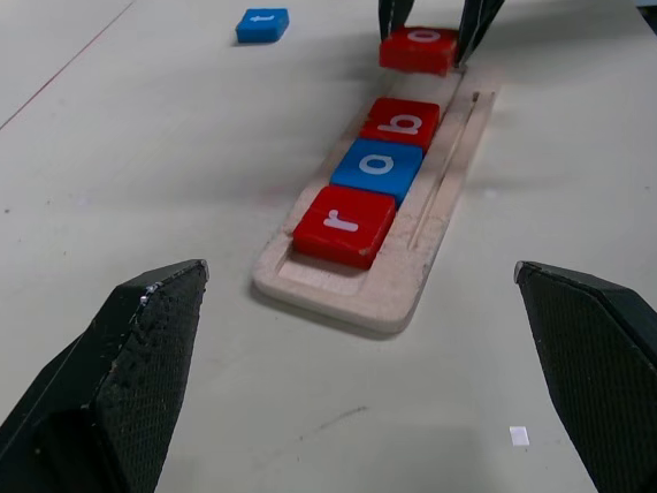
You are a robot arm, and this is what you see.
**Pixel (479, 129) — depth, in meters?**
It's roughly 0.220 m from the lens.

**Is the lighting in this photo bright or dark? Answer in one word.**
Bright

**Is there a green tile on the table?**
No, there is no green tile in view.

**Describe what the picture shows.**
Red and blue letter tiles sit in a pale wooden tray on a whitish table, with a dark gripper holding another red tile at the far end and a blue tile lying off to the side.

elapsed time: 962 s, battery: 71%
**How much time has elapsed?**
The elapsed time is 962 s.

**Of pixel (59, 110) and the long pale wooden tray at (430, 224), which sits deeper in the scene?**
It would be pixel (59, 110).

